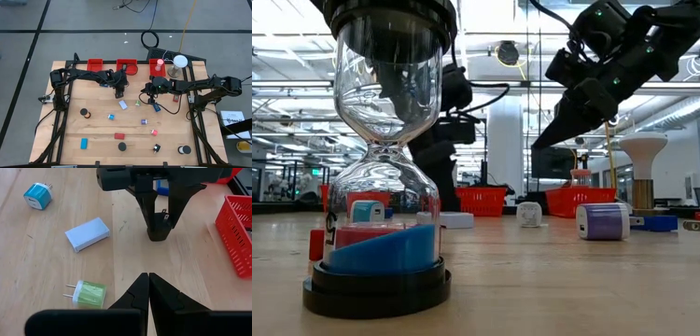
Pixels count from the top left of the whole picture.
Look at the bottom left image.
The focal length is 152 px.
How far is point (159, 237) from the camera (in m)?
0.256
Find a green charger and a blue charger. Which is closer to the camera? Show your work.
Green charger: at (88, 294), depth ≈ 17.8 cm
Blue charger: at (37, 193), depth ≈ 24.9 cm
Compare the depths: 17.8 < 24.9
Answer: green charger
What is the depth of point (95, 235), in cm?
23.8
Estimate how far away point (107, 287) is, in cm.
21.4
